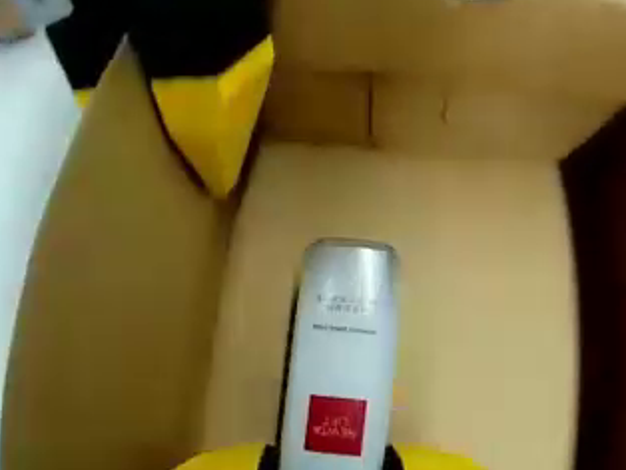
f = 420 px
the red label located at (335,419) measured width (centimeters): 1.5
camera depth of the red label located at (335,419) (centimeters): 10.6
